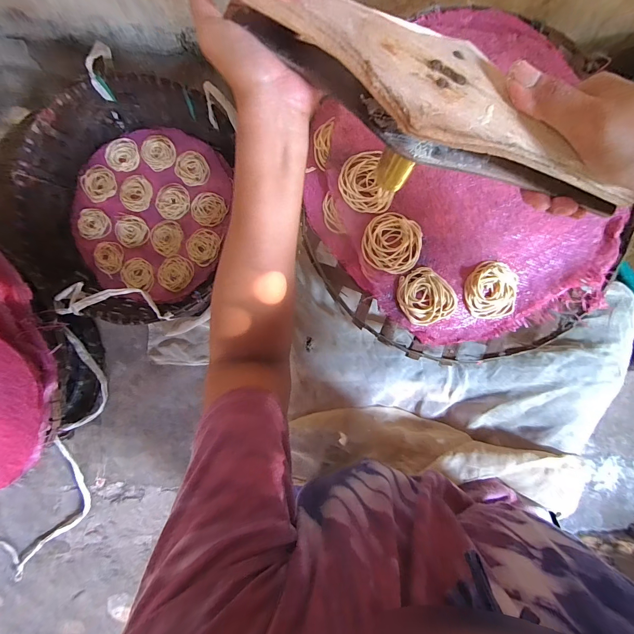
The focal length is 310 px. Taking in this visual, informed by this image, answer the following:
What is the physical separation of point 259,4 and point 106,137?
646mm

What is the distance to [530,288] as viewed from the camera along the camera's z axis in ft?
1.256

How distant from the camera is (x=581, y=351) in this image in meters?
0.432

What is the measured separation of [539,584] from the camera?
0.714ft

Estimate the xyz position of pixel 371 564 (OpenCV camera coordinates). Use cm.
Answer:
(3.7, 16.9, 21.3)

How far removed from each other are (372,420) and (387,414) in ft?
0.081

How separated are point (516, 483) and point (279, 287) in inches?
15.21

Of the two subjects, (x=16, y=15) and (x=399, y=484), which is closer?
(x=399, y=484)

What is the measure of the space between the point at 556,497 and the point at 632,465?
0.393 m

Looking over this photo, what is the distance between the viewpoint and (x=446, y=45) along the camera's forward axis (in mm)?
198

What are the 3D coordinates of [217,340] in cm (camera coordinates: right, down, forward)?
(-9.3, 2.2, 29.3)

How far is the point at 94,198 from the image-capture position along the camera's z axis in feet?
2.138

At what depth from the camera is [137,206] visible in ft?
2.131

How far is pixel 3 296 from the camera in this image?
1.664 ft

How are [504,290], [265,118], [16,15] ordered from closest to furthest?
[265,118], [504,290], [16,15]

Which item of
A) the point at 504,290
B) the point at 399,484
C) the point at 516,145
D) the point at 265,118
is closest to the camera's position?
the point at 516,145

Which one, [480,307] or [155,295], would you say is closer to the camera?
[480,307]

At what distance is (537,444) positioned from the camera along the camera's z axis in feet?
1.394

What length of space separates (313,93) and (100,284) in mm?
610

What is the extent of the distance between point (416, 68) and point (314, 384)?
338 mm

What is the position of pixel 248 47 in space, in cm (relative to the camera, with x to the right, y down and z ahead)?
(-4.9, -19.2, 22.3)

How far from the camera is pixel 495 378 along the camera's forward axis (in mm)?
429
